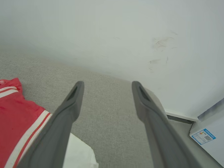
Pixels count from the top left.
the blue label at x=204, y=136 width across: 0.108 metres
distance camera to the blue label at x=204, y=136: 0.713 metres
